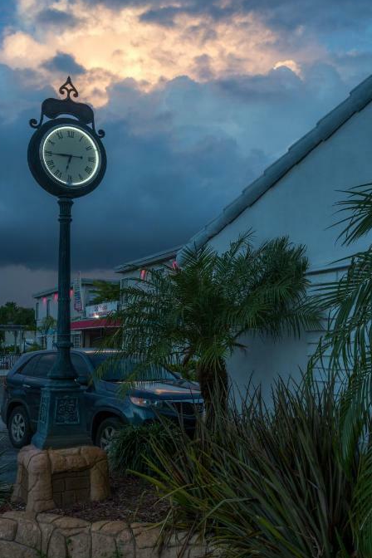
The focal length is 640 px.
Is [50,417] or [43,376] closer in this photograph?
[50,417]

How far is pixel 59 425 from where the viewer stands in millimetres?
6294

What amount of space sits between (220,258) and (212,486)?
5.26m

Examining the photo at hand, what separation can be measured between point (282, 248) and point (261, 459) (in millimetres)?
5900

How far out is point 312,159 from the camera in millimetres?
9548

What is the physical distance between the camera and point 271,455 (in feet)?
14.2

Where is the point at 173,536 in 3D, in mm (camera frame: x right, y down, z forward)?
(-92, 1963, 4794)

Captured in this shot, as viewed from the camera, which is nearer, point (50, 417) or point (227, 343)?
point (50, 417)

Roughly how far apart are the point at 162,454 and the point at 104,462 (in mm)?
866

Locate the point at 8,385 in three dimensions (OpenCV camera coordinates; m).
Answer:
(-3.15, 1.90, 11.33)

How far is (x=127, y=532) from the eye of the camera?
496 centimetres

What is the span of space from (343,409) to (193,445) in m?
2.16

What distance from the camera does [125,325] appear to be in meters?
8.47

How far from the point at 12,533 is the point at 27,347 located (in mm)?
39149

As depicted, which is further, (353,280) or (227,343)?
(227,343)

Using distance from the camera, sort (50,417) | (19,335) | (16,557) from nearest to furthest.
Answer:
(16,557), (50,417), (19,335)

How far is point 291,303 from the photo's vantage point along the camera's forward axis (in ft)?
30.8

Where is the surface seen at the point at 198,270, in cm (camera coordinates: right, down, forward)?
(17, -12, 891)

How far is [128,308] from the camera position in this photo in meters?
8.47

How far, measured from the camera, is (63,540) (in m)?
5.16

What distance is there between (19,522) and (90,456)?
967mm

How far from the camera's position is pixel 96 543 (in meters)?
5.03

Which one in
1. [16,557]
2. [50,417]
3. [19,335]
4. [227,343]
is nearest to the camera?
[16,557]
